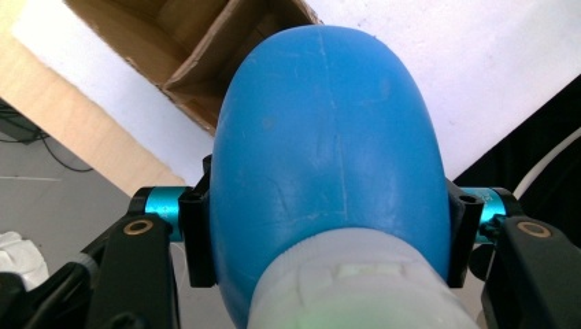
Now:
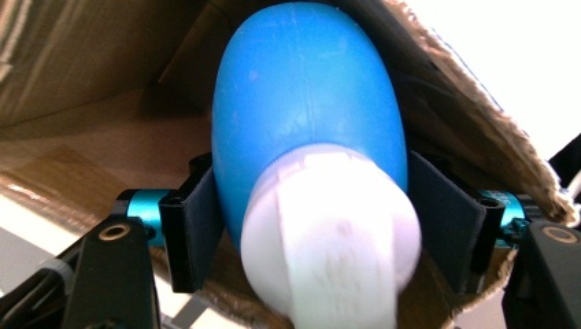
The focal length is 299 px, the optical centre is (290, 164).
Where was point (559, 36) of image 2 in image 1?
[491, 63]
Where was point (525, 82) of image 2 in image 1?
[468, 94]
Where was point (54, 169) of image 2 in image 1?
[195, 107]
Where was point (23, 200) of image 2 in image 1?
[189, 115]
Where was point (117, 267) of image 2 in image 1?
on the gripper
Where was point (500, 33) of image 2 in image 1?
[449, 59]
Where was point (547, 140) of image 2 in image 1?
[486, 136]
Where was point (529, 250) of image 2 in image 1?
on the gripper
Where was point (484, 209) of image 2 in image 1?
on the gripper
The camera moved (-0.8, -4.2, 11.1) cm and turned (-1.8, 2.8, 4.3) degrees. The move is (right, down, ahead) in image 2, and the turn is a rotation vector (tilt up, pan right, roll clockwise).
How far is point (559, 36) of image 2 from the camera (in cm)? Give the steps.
In image 1: (491, 63)
Lens distortion: small
With the camera's turn undone = (491, 63) rotated by (1.8, -2.8, -4.3) degrees = (464, 42)
Disparity in x = 464 - 559 = -95 px
Pixels from centre = 464 - 290 = 174 px
Depth = (focal length × move right - pixels from centre × move ahead) / disparity = (299 × (-0.8) - 174 × 11.1) / (-95) = (-239.2 - 1931.4) / (-95) = -2170.6 / (-95) = 22.8 cm
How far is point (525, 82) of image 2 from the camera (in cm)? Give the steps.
In image 1: (468, 94)
Lens distortion: small
With the camera's turn undone = (468, 94) rotated by (1.8, -2.8, -4.3) degrees = (444, 74)
Disparity in x = 444 - 525 = -81 px
Pixels from centre = 444 - 290 = 154 px
Depth = (focal length × move right - pixels from centre × move ahead) / disparity = (299 × (-0.8) - 154 × 11.1) / (-81) = (-239.2 - 1709.4) / (-81) = -1948.6 / (-81) = 24.1 cm
